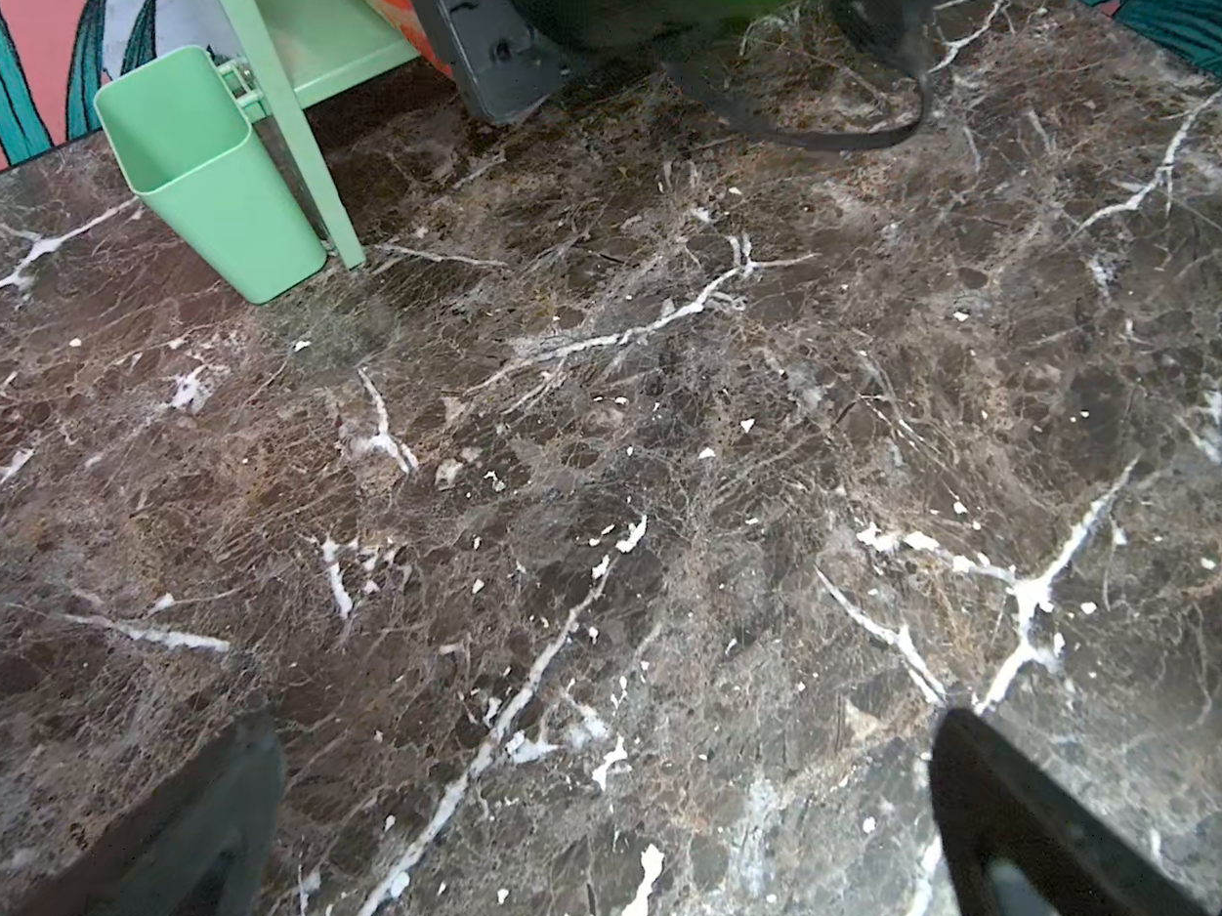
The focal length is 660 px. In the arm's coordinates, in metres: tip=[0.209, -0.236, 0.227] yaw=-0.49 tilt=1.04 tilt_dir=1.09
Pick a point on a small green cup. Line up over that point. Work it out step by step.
Small green cup: pixel (174, 123)
Going straight down, the gripper lands at: (598, 798)
Error right in the image ≈ -0.231 m
Error up in the image ≈ 0.297 m
Image right, in the arm's axes = (cos(yaw), sin(yaw)) = (cos(-0.49), sin(-0.49)) = (0.882, -0.471)
Image up, in the arm's axes = (-sin(yaw), cos(yaw)) = (0.471, 0.882)
Move = error right × image right + error up × image up = -0.231 × (0.882, -0.471) + 0.297 × (0.471, 0.882) = (-0.064, 0.371) m
New position = tip + move = (0.209, -0.236) + (-0.064, 0.371) = (0.145, 0.135) m
Length of the move = √((-0.064)² + 0.371²) = 0.376 m
Lined up already (within 0.02 m)? 0.376 ≥ 0.02, so no
